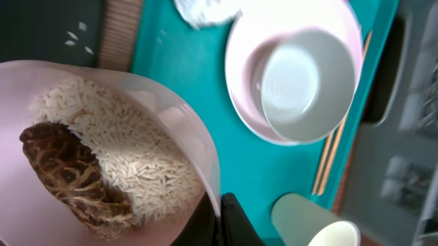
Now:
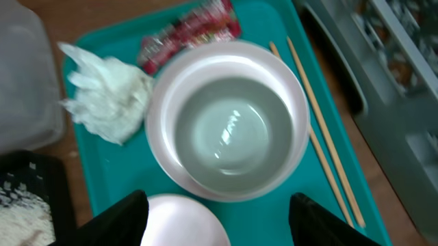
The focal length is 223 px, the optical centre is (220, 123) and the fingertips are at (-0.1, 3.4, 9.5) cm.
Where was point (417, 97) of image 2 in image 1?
[424, 137]
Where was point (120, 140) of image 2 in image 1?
[198, 25]
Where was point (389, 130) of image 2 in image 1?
[383, 146]
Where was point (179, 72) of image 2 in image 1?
out of view
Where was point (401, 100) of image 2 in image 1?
[411, 132]
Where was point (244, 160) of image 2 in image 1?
[282, 111]
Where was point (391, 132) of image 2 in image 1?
[384, 148]
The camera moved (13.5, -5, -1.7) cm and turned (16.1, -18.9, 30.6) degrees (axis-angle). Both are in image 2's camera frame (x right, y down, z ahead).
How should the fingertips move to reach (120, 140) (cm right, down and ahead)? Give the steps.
Same point in image 1: (198, 25)
Lens distortion: small
Without the rotation = (198, 25) rotated by (-16.1, 18.9, -30.6) degrees = (240, 95)
Disparity in x = 240 - 120 = 120 px
Pixels from centre = 240 - 220 = 20 px
Depth = (focal length * move right - pixels from centre * move ahead) / disparity = (223 * 13.5 - 20 * (-1.7)) / 120 = (3010.5 - (-34)) / 120 = 3044.5 / 120 = 25.4 cm
Right of the camera = (x - centre x) * depth / focal length = (120 - 220) * 25.4 / 223 = -11.4 cm
Down from the camera = (y - centre y) * depth / focal length = (140 - 123) * 25.4 / 223 = 1.9 cm
Offset = (right, down, depth) - fingertips = (-11.4, 1.9, 25.4) - (-0.1, 3.4, 9.5) = (-11.3, -1.5, 15.9) cm
Between the fingers? no
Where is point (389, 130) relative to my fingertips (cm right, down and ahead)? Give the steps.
Same point in image 1: (383, 146)
Lens distortion: small
Without the rotation = (383, 146) rotated by (-16.1, 18.9, -30.6) degrees = (541, 81)
Disparity in x = 541 - 389 = 152 px
Pixels from centre = 541 - 220 = 321 px
Depth = (focal length * move right - pixels from centre * move ahead) / disparity = (223 * 13.5 - 321 * (-1.7)) / 152 = (3010.5 - (-545.7)) / 152 = 3556.2 / 152 = 23.4 cm
Right of the camera ~ 18.0 cm
Down from the camera ~ 0.8 cm
Offset = (right, down, depth) - fingertips = (18.0, 0.8, 23.4) - (-0.1, 3.4, 9.5) = (18.1, -2.6, 13.9) cm
Between the fingers? no
